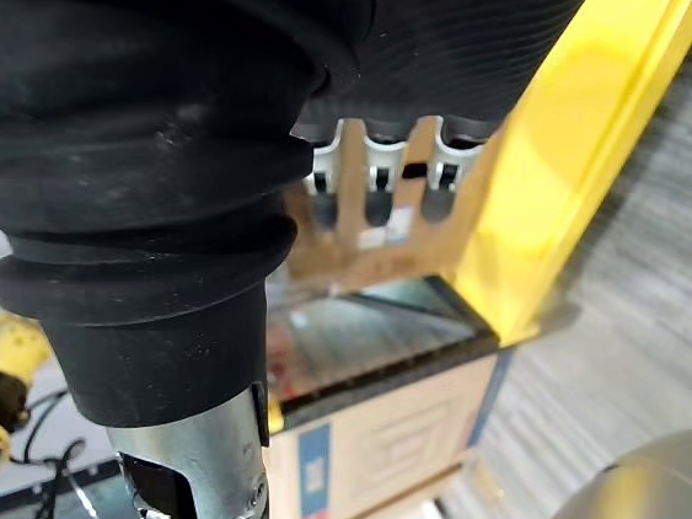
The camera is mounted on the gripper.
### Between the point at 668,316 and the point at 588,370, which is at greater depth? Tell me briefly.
The point at 588,370.

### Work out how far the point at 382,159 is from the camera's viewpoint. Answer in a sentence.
The camera is 14.9 centimeters from the point at 382,159.

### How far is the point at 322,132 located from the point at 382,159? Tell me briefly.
Straight line: 3.7 centimeters.

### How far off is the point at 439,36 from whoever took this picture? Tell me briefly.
7.0 centimeters or so.

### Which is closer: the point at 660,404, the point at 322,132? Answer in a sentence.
Pretty sure it's the point at 322,132.

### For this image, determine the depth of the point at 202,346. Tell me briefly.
Estimated at 7.6 centimeters.

